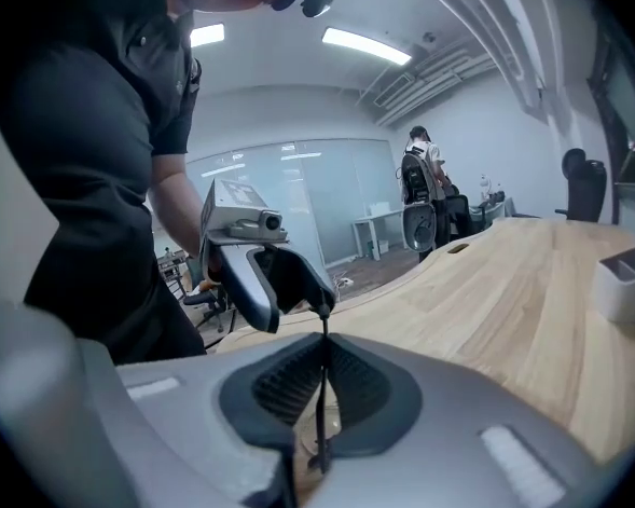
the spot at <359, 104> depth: 2.81m
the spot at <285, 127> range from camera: 2.52m
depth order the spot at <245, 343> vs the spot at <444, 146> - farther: the spot at <444, 146>
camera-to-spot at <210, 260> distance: 0.16m
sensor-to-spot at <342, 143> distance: 2.88m
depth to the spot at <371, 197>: 3.23m
